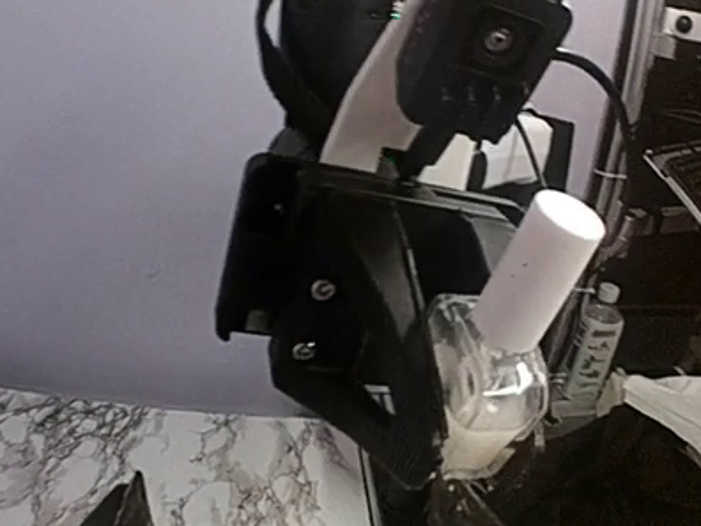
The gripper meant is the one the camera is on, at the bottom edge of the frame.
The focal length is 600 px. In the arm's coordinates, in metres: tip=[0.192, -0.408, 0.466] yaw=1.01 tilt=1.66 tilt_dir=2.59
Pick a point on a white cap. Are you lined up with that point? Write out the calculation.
White cap: pixel (558, 238)
Spot straight below the gripper: below the image
Offset right in the image ≈ 0.046 m
Offset up in the image ≈ 0.024 m
Image right, in the arm's axes = (cos(yaw), sin(yaw)) = (cos(1.01), sin(1.01)) = (0.532, 0.847)
Image up, in the arm's axes = (-sin(yaw), cos(yaw)) = (-0.847, 0.532)
Move = offset right · image right + offset up · image up = 0.046 · (0.532, 0.847) + 0.024 · (-0.847, 0.532) = (0.004, 0.052) m
New position = tip + move = (0.192, -0.408) + (0.004, 0.052) = (0.196, -0.356) m
Distance to move = √(0.004² + 0.052²) = 0.052 m
Lined up (within 0.02 m)? 0.052 ≥ 0.02, so no
